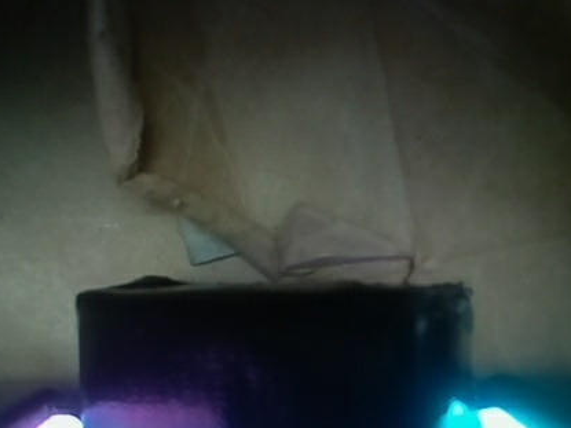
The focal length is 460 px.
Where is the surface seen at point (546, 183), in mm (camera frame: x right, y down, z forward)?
(46, -5, 82)

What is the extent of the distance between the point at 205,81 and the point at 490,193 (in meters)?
0.05

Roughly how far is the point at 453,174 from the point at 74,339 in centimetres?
6.7

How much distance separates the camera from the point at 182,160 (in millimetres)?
73

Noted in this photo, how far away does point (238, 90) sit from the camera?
75 millimetres

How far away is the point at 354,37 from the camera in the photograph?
0.08 meters

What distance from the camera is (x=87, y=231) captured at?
0.227 feet

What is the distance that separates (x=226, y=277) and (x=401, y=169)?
3.4 cm

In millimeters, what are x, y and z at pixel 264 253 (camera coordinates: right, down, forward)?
(-3, 6, 73)

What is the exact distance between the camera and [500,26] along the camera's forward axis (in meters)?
0.08

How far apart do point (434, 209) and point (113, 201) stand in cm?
5.3

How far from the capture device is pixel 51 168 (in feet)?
0.23

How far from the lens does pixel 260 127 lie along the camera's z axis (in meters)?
0.07

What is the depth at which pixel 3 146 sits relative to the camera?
6.9 centimetres

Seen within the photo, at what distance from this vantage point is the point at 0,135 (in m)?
0.07

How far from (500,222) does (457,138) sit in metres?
0.02

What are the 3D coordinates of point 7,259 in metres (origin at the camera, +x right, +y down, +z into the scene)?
(-0.043, 0.007, 0.066)

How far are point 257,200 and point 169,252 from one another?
16 mm
